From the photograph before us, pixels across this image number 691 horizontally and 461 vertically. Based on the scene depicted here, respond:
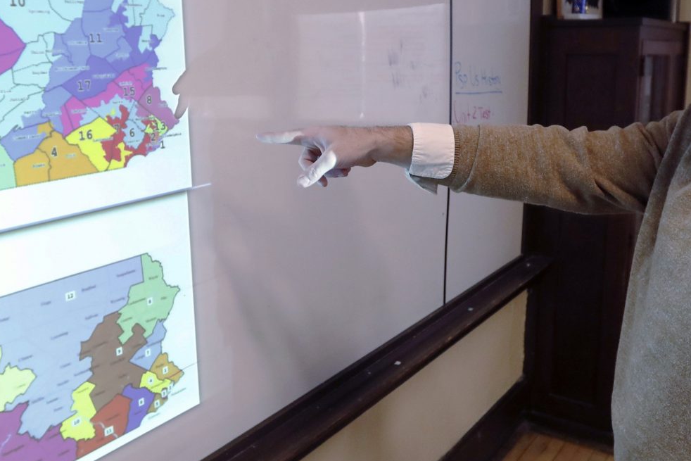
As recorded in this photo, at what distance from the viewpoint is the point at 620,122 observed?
236 cm

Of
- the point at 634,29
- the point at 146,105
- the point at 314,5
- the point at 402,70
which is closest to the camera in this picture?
the point at 146,105

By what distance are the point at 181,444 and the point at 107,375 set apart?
0.73 feet

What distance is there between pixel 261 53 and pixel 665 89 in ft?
6.05

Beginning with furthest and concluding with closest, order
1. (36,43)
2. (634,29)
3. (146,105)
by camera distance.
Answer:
(634,29), (146,105), (36,43)

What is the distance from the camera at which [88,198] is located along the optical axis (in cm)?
95

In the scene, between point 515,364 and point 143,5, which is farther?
point 515,364

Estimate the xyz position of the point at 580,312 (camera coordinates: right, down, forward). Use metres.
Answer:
(0.84, 0.29, 2.61)

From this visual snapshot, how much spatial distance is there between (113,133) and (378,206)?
78 cm

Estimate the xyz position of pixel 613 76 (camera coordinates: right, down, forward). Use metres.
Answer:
(0.86, -0.50, 2.34)

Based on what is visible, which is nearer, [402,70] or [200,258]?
[200,258]

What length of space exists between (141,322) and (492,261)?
1.48 meters

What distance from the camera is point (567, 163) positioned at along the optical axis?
119 centimetres

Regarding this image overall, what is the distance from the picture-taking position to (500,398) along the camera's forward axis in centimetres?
254

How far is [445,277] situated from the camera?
6.55 ft

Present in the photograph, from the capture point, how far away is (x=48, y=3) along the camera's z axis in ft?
2.84

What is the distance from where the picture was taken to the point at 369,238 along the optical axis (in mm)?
1618

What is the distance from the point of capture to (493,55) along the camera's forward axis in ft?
6.88

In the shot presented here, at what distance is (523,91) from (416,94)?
81cm

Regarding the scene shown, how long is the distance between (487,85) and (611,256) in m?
0.83

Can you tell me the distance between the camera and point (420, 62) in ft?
5.59

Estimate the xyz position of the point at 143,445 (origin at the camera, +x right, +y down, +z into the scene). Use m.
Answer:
(-0.32, 0.34, 1.11)

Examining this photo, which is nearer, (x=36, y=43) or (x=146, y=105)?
(x=36, y=43)
